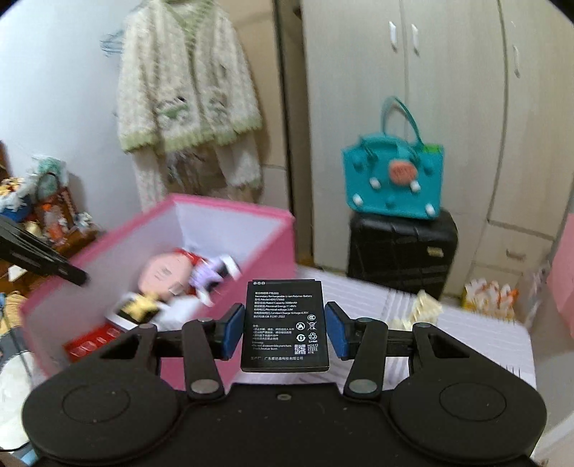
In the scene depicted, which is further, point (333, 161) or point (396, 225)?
point (333, 161)

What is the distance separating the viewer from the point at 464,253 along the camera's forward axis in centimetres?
88.2

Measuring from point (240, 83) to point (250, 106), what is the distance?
0.109 metres

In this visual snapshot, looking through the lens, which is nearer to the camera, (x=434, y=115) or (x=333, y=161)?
(x=434, y=115)

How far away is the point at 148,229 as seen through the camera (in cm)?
35.4

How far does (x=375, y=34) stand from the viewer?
63.0 cm

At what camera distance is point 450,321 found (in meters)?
0.286

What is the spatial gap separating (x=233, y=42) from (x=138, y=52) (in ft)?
1.289

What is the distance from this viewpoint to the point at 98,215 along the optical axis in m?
1.238

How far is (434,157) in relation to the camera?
24.86 inches

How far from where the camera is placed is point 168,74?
2.365 ft

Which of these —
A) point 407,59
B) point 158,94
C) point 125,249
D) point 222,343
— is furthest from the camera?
point 158,94

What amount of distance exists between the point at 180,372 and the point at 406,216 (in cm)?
78.1

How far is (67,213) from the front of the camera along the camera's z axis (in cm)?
90.6

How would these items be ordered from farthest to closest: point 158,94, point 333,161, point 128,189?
1. point 128,189
2. point 333,161
3. point 158,94

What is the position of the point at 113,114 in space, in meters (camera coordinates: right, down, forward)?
(-0.938, -0.737, 1.120)

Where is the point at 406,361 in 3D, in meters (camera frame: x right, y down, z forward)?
(0.132, 0.121, 0.248)

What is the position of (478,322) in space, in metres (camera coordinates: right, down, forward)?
(0.256, 0.097, 0.275)

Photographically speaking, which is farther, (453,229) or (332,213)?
(332,213)

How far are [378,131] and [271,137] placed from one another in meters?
0.514

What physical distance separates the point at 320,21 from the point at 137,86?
0.661m

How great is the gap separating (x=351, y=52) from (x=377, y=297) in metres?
0.817

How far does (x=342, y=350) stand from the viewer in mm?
98
